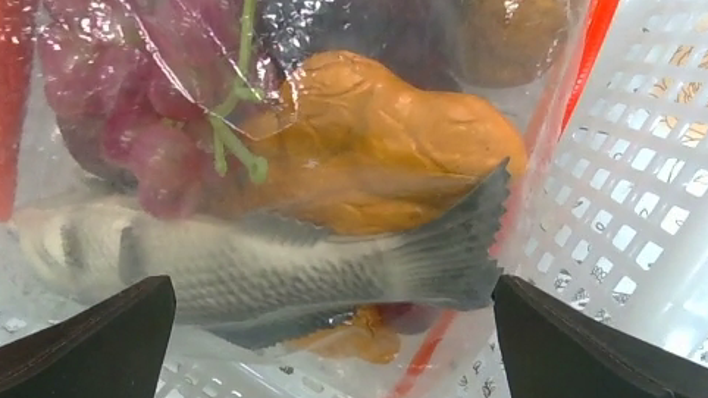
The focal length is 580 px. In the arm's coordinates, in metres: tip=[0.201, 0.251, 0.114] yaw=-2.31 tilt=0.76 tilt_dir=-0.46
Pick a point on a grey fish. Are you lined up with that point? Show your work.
Grey fish: at (263, 281)
Where the gripper would land if it went straight down: (350, 272)
Gap right in the image ≈ -0.028 m
Gap up in the image ≈ -0.005 m
Image right, in the arm's axes = (cos(yaw), sin(yaw)) = (cos(-2.31), sin(-2.31)) = (-0.674, -0.739)
Image up, in the arm's axes = (-sin(yaw), cos(yaw)) = (0.739, -0.674)
Move = gap right × image right + gap up × image up = -0.028 × (-0.674, -0.739) + (-0.005) × (0.739, -0.674) = (0.015, 0.024) m
Goal = tip + move = (0.201, 0.251) + (0.015, 0.024) = (0.216, 0.275) m
Distance to move = √(0.015² + 0.024²) = 0.028 m
Lined up (within 0.02 m)? 0.028 ≥ 0.02, so no
